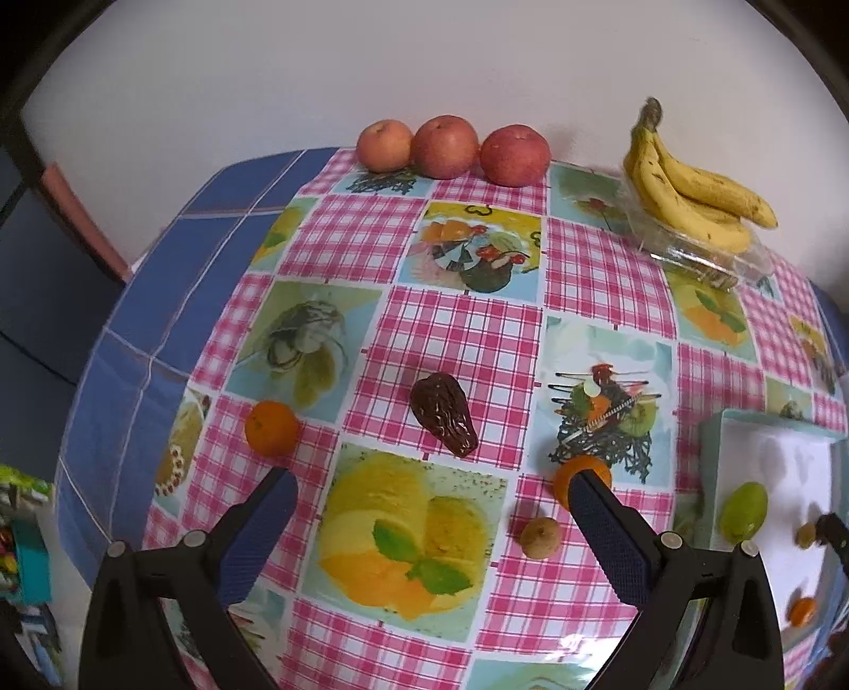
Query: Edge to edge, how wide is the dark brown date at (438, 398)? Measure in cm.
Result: 3.0cm
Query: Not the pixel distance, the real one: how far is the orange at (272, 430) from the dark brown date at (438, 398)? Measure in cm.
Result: 10.9cm
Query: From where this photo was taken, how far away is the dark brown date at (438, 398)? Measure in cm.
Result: 19.2cm
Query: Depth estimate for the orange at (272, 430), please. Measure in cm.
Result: 19.2cm
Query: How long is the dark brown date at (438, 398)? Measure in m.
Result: 0.054m
